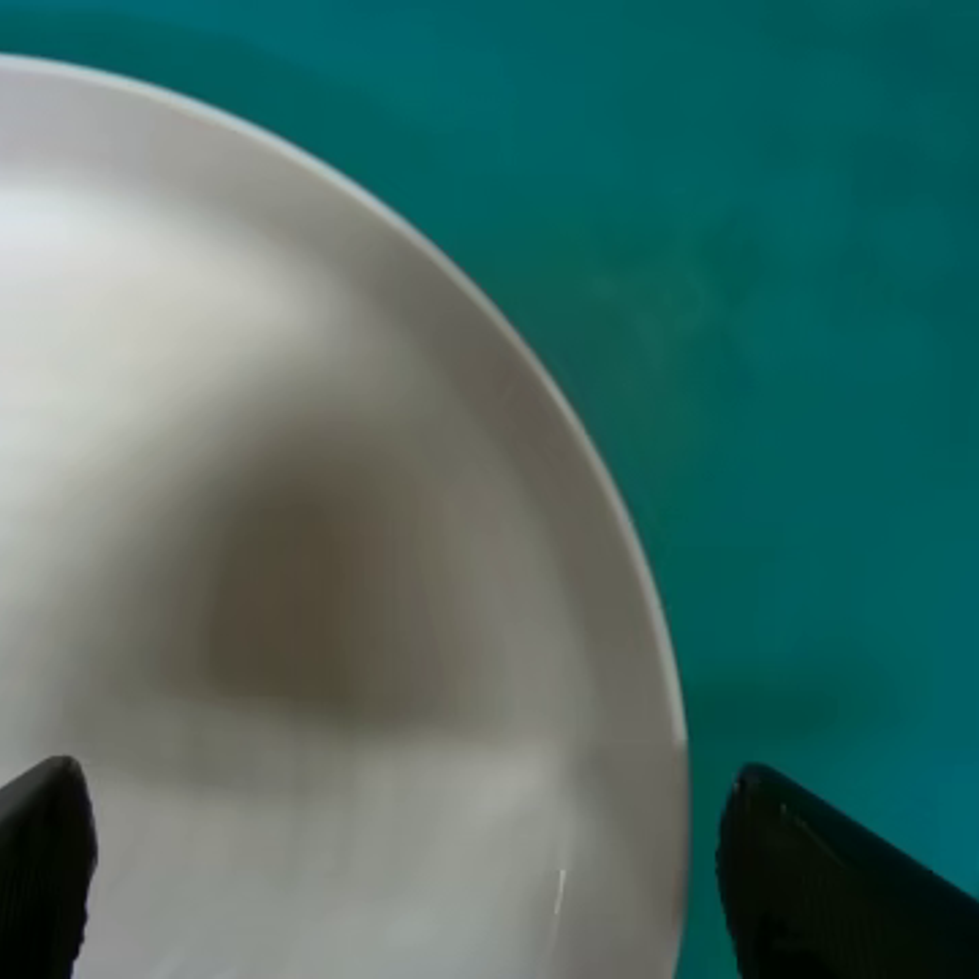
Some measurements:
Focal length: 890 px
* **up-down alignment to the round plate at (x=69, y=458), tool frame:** Up by 0.9 inches
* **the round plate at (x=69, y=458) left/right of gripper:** Left
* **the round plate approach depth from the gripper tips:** 1.6 inches
